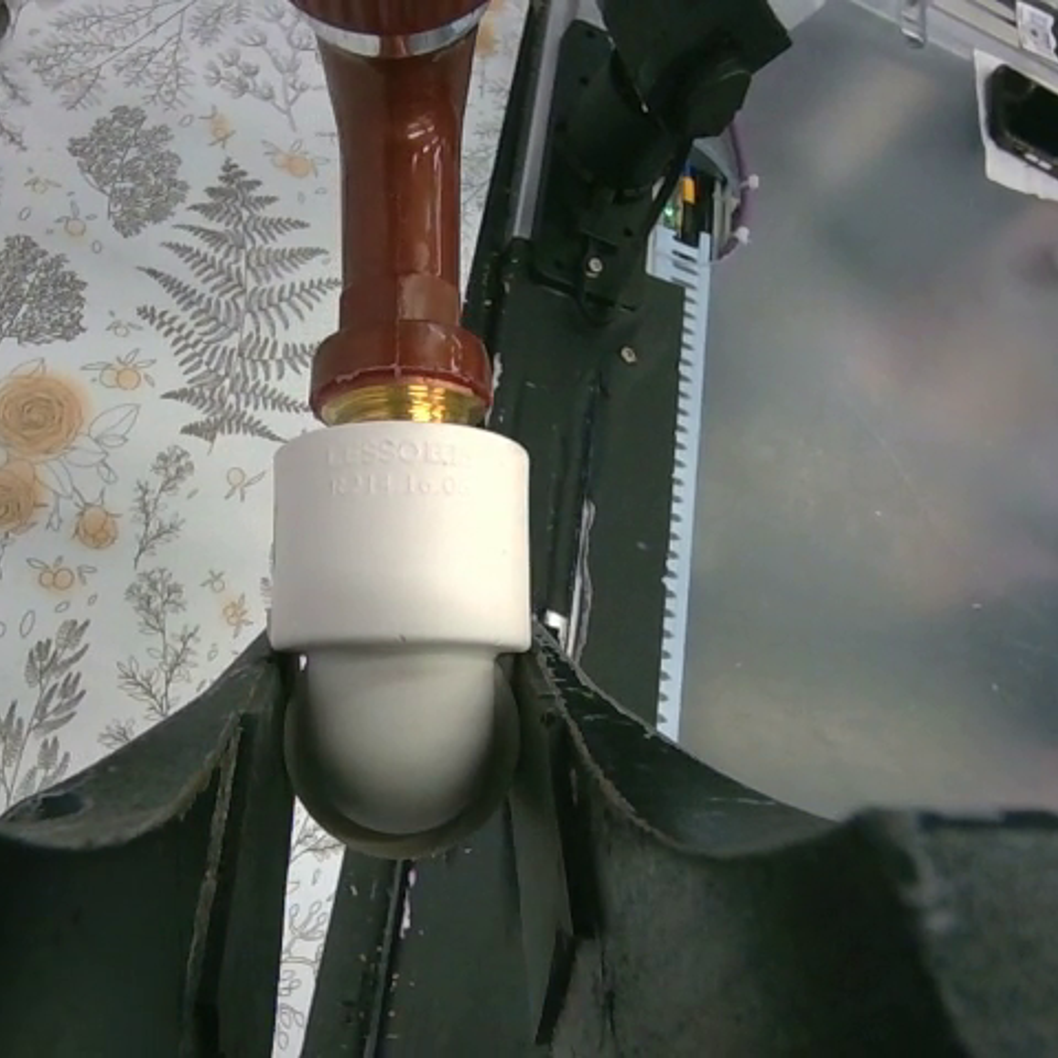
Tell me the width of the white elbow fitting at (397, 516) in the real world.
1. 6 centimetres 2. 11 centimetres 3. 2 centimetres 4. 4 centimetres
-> 4
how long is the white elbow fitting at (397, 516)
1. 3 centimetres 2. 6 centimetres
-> 2
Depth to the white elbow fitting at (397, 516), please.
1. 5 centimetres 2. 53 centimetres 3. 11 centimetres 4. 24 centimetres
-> 3
